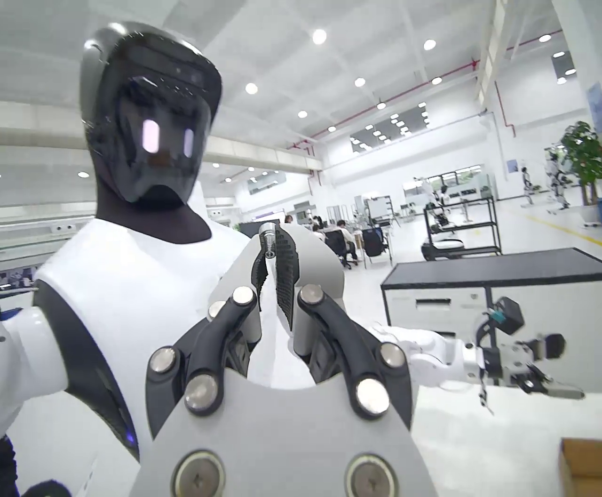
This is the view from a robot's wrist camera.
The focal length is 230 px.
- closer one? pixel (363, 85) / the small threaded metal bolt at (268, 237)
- the small threaded metal bolt at (268, 237)
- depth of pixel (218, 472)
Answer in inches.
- approximately 1.8 inches
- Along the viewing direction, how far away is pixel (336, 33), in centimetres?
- approximately 324.3 centimetres
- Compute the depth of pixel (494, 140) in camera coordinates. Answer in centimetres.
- approximately 394.6 centimetres
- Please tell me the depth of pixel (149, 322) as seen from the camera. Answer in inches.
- approximately 8.9 inches
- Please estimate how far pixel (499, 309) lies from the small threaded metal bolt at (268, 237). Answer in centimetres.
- approximately 44.7 centimetres
